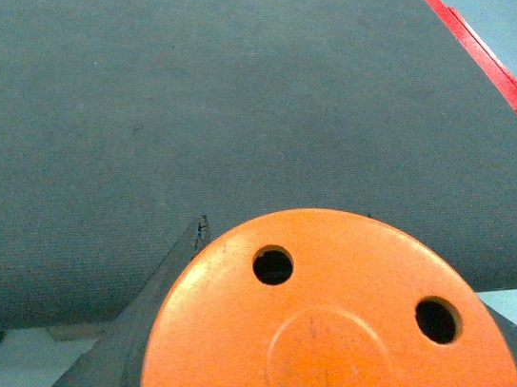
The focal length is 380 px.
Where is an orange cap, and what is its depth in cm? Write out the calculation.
Pixel: (307, 297)
Opposite edges: (167, 298), (477, 298)
Size in pixels = 477 - 167 = 310 px
Real size: about 5.4 cm
Distance = focal length * real size / size in pixels = 380 * 5.4 / 310 = 6.6 cm
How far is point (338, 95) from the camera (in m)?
0.411
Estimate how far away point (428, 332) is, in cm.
6.7
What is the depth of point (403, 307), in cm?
6.4
